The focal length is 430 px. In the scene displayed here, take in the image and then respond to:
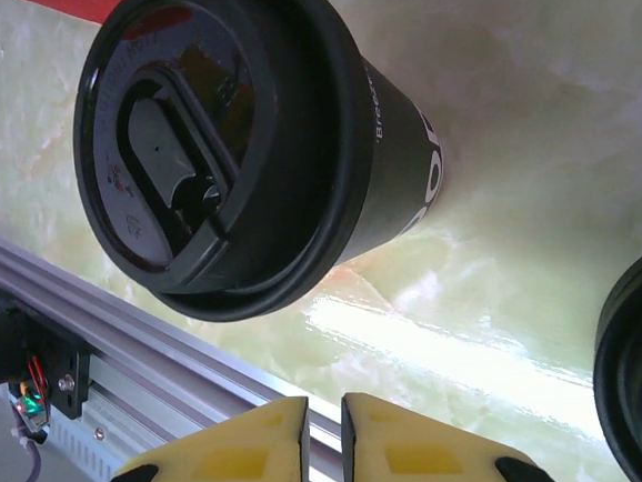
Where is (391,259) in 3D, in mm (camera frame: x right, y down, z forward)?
(33, 8, 201)

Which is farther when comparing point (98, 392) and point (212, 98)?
point (98, 392)

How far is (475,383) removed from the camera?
0.185 meters

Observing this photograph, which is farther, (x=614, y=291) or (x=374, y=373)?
(x=374, y=373)

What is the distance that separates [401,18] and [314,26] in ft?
0.398

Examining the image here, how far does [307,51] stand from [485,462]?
0.080 m

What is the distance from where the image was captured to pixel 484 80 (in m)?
0.173

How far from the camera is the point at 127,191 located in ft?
0.338

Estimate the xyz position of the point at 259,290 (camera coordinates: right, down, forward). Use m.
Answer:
(-0.014, 0.011, 0.098)

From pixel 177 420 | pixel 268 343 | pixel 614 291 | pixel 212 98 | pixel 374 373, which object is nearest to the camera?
pixel 212 98

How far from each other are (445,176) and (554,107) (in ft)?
0.154

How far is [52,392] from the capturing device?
0.374 metres

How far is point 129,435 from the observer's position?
331 mm

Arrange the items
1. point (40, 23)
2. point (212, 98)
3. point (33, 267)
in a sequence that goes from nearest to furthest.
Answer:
point (212, 98) → point (40, 23) → point (33, 267)

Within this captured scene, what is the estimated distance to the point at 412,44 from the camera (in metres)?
0.188

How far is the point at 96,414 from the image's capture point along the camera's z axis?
0.354m

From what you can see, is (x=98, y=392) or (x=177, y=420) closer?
(x=177, y=420)

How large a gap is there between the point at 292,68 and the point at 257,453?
69 mm

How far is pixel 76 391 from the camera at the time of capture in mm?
354

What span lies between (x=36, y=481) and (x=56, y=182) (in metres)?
0.307

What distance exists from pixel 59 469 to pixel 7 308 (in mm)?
161

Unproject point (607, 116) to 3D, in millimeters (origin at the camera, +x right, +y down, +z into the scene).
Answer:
(101, -44, 153)

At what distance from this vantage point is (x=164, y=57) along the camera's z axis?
0.092 meters
